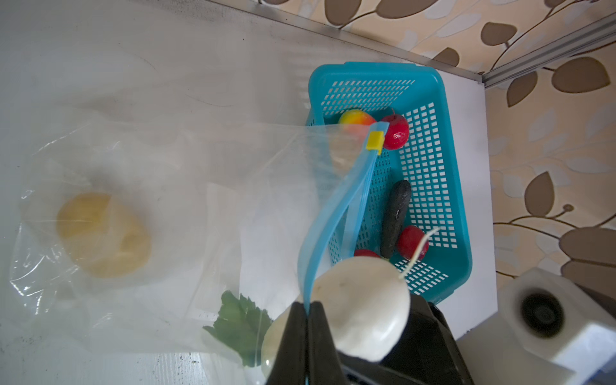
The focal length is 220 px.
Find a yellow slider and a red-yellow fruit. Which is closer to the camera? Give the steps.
Yellow slider: pixel (374, 140), depth ≈ 16.0 cm
Red-yellow fruit: pixel (355, 118), depth ≈ 36.5 cm
Compare the depths: 16.0 < 36.5
Closer: yellow slider
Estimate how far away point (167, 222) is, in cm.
28.7
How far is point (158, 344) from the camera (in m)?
0.278
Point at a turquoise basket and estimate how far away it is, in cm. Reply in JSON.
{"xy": [450, 167], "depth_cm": 37.7}
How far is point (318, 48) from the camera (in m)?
0.393
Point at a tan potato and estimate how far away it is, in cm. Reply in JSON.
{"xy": [103, 233], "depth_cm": 25.9}
